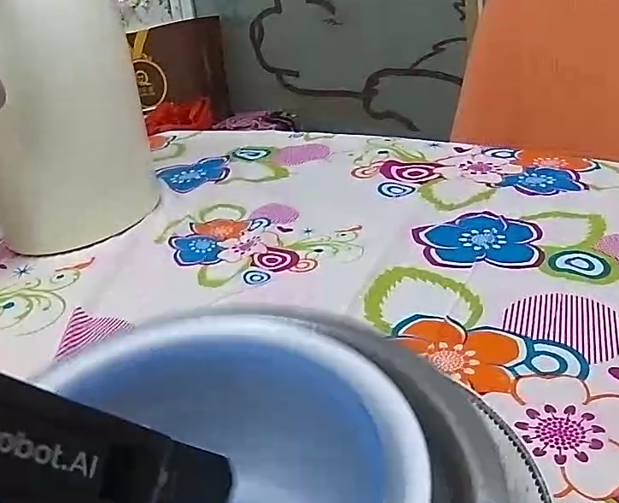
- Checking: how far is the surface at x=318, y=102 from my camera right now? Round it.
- 170 centimetres.
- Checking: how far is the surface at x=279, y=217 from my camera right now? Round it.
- 43 centimetres.
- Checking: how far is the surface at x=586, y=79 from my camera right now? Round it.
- 83 centimetres.
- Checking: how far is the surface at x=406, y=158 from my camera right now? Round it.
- 52 centimetres.
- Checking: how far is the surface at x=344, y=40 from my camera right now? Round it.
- 158 centimetres.
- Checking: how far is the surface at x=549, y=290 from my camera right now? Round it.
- 31 centimetres.
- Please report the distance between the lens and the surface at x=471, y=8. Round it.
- 132 centimetres.
